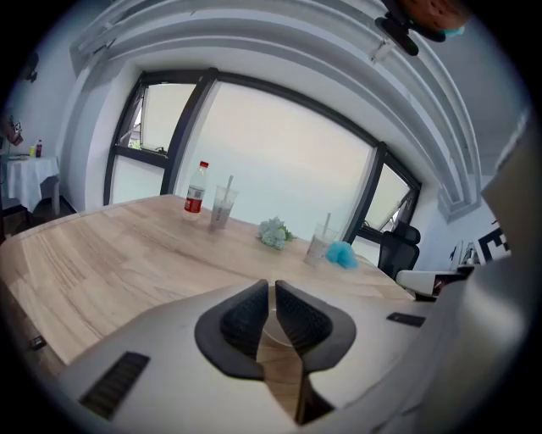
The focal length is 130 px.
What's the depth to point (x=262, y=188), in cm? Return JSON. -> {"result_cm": 98}
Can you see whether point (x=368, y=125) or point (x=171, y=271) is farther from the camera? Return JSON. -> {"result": "point (x=368, y=125)"}
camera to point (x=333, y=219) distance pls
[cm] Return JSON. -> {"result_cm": 110}
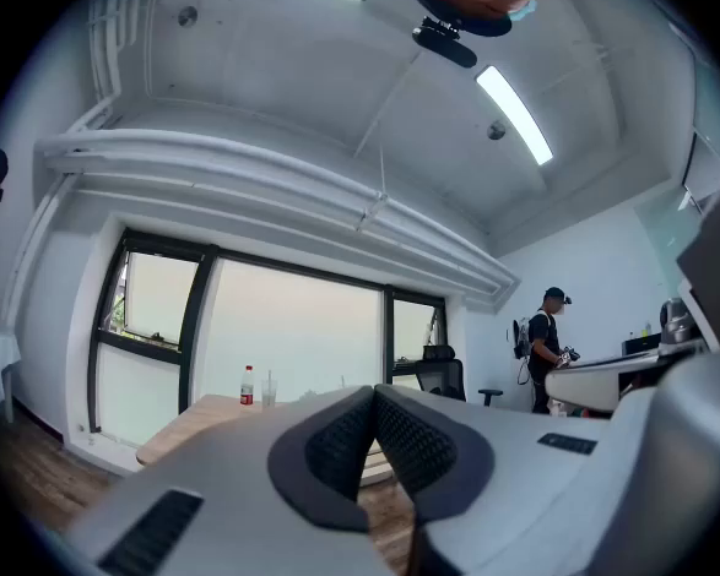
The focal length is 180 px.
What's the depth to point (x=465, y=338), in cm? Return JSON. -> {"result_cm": 193}
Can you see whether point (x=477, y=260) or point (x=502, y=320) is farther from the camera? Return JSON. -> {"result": "point (x=502, y=320)"}
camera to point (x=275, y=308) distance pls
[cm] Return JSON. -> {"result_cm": 143}
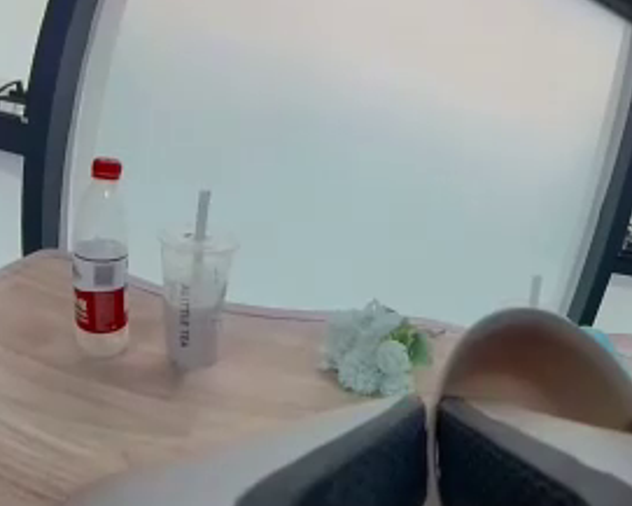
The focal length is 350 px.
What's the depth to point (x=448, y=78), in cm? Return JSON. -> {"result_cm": 81}
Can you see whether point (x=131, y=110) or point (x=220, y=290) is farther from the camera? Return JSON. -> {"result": "point (x=131, y=110)"}
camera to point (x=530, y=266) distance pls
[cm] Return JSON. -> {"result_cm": 97}
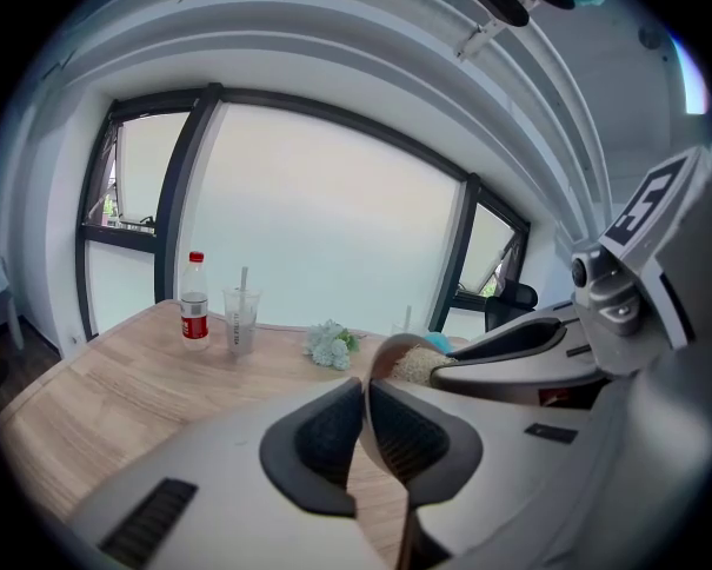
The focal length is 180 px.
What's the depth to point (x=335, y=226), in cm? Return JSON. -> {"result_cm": 89}
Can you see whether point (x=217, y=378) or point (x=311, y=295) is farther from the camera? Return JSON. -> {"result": "point (x=311, y=295)"}
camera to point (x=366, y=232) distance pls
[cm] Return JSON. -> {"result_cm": 94}
